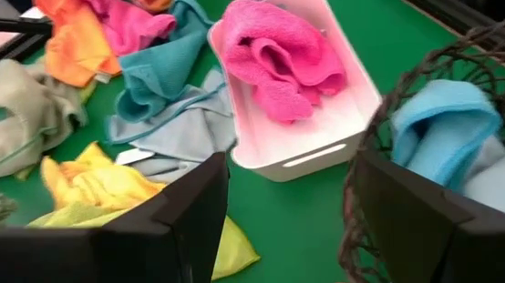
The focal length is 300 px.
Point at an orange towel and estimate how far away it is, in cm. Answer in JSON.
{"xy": [81, 56], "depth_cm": 49.6}
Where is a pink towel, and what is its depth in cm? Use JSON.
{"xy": [279, 55], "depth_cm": 31.6}
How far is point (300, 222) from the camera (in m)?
0.300
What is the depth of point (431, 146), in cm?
19.5
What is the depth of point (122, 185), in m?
0.344
